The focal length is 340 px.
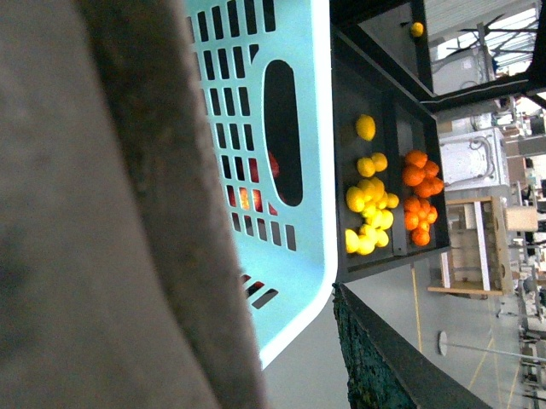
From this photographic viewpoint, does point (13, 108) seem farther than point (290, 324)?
No

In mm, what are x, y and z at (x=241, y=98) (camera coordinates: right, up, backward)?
(-25, 86, -264)

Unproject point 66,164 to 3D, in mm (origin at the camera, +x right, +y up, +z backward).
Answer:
(-38, 8, -62)

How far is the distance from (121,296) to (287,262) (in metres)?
0.217

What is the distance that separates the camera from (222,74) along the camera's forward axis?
0.266 meters

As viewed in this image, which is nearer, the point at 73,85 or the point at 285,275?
the point at 73,85

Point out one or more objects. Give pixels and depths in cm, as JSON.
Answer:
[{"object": "blurred grey-brown mass", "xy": [95, 221], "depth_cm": 6.3}]

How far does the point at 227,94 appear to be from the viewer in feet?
0.890

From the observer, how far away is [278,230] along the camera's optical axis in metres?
0.277

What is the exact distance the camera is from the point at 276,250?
28.1 centimetres

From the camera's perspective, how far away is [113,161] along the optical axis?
0.222 feet

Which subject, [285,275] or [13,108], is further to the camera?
[285,275]

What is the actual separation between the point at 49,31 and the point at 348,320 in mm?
88

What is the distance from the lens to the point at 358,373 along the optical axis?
0.078 meters

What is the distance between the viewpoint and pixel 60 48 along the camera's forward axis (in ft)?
0.214

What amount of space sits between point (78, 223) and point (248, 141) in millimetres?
226

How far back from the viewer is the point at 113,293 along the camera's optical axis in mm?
61
